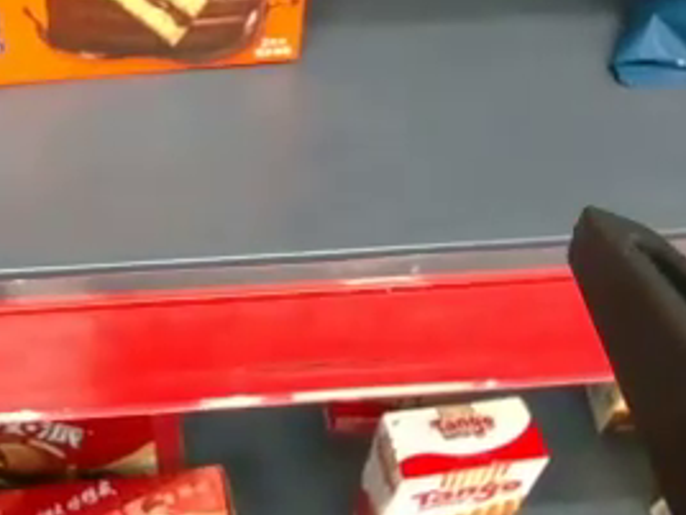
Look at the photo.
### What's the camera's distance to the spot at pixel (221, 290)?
around 0.253 meters

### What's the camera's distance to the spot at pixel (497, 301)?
around 0.274 meters

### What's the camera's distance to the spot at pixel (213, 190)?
around 0.276 meters

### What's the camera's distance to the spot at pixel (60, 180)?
around 0.270 meters

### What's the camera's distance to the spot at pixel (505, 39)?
around 0.361 meters

